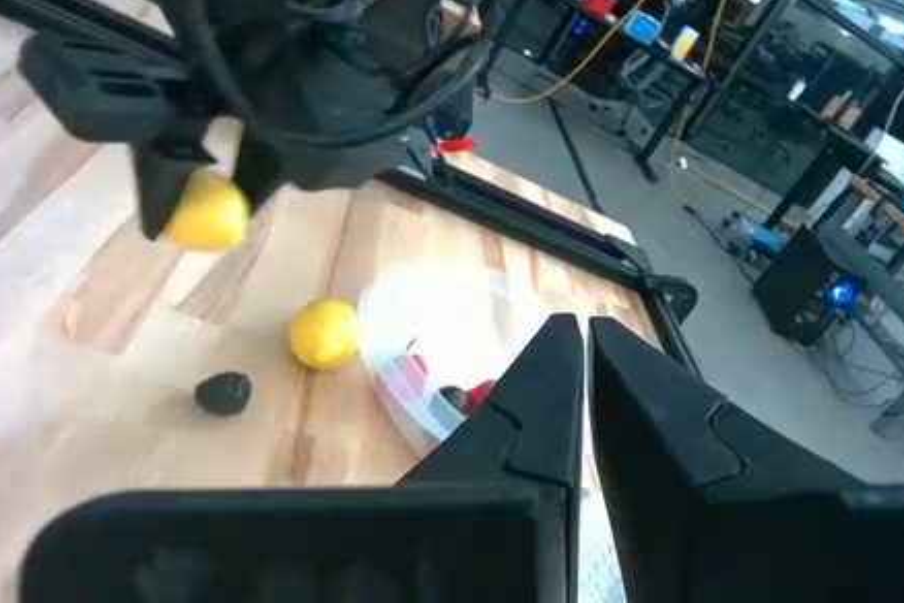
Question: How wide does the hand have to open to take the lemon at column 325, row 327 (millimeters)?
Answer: Probably around 40 mm.

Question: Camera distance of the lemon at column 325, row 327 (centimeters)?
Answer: 40.5 cm, roughly.

